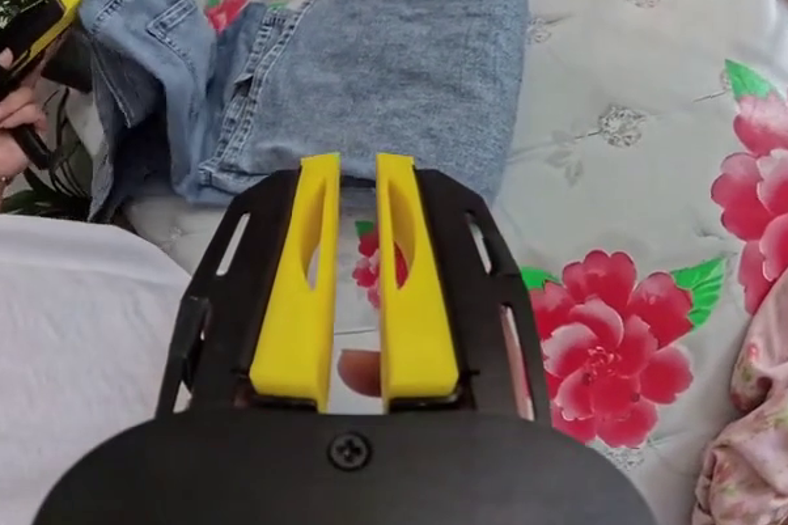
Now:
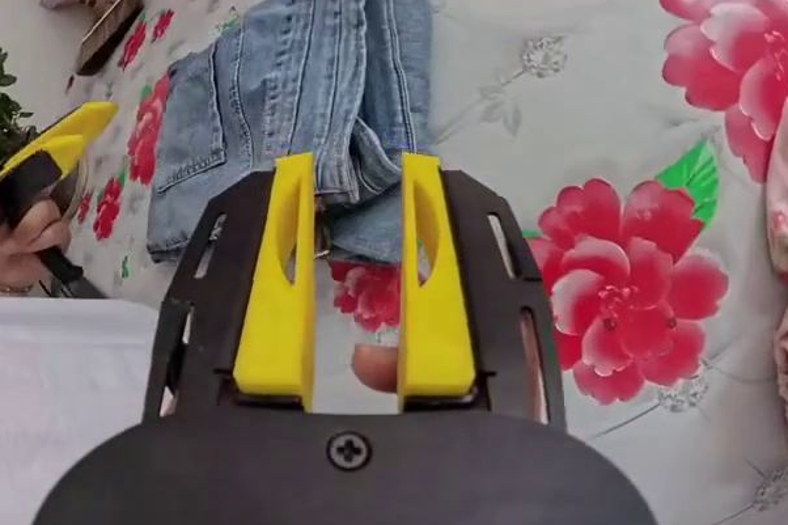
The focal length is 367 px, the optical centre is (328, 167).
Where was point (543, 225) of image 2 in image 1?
[566, 275]
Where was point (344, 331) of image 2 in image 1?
[354, 302]
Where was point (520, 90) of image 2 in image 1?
[589, 149]
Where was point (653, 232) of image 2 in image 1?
[651, 316]
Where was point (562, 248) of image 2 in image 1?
[574, 300]
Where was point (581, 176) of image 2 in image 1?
[612, 245]
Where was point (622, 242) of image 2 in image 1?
[624, 315]
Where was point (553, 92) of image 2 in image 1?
[616, 162]
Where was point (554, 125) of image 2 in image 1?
[606, 191]
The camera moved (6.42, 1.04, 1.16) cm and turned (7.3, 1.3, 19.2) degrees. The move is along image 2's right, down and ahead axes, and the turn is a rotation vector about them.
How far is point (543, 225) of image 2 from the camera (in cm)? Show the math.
In image 1: (566, 275)
Lens distortion: too large to triangulate
Depth ≈ 29.9 cm
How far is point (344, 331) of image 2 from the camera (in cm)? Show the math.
In image 1: (354, 302)
Lens distortion: too large to triangulate
Depth ≈ 39.5 cm
